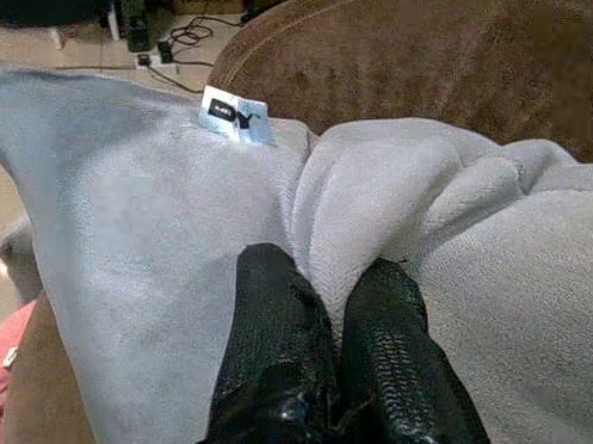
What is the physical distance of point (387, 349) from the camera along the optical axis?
0.211 ft

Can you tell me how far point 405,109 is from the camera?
0.577 m

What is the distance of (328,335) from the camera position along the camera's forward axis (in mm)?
70

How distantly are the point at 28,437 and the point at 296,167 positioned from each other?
1.505ft

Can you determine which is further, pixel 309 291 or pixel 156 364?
pixel 156 364

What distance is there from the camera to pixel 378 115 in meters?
0.590

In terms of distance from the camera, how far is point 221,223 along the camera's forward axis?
0.114m

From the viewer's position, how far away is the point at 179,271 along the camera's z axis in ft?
0.363

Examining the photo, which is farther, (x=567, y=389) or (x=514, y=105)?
(x=514, y=105)

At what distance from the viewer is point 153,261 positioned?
113 mm

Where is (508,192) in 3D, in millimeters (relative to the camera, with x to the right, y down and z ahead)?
(43, -6, 98)

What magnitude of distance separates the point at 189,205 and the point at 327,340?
0.061 metres

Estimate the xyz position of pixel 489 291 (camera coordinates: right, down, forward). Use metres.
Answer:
(0.037, 0.013, 0.093)

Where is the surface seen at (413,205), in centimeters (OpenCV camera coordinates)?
(2.3, -0.3, 9.4)

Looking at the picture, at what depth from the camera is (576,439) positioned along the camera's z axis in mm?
86

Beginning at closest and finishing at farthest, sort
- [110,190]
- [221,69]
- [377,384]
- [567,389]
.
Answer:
[377,384]
[567,389]
[110,190]
[221,69]

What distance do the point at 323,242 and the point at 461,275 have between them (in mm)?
29

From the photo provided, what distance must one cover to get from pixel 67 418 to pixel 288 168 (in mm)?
438

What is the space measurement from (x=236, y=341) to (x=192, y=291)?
46mm

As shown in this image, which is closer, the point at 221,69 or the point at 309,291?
the point at 309,291

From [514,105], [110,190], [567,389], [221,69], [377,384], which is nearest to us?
[377,384]

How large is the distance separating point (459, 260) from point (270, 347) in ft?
0.160

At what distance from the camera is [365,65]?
0.578 meters
